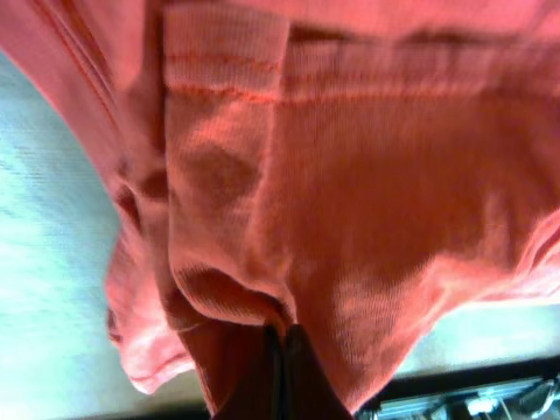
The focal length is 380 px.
In camera coordinates, pixel (x=132, y=72) has a depth of 11 cm.
From the viewpoint of this photo, pixel (x=510, y=135) is 16 cm away.
Along the camera's viewing axis, pixel (x=280, y=159) is 14 cm out.
In the comparison between pixel (x=175, y=64) and pixel (x=545, y=168), the closer to the camera is pixel (x=175, y=64).
Checking pixel (x=29, y=68) against pixel (x=281, y=375), the farther from the camera turns out to be pixel (x=29, y=68).
